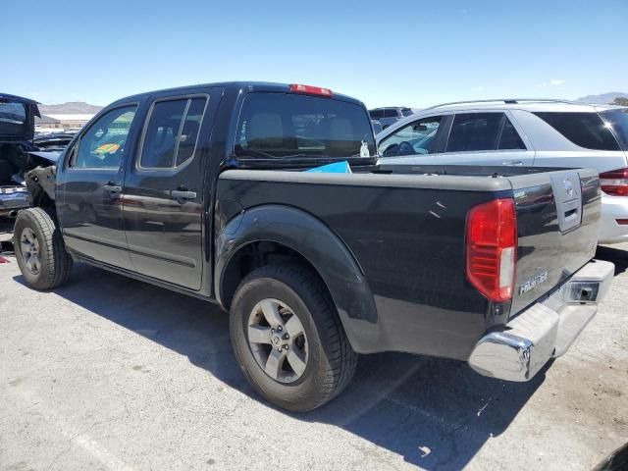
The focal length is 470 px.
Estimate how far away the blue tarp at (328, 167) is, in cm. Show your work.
Edges: (306, 170), (350, 167)
Physical span ≈ 31.5 cm
Apparent span = √((350 − 306)² + (170 − 167)²) = 44 px
Distance from the camera = focal length × physical span ÷ apparent span = 470 × 31.5 ÷ 44 = 336.5 cm
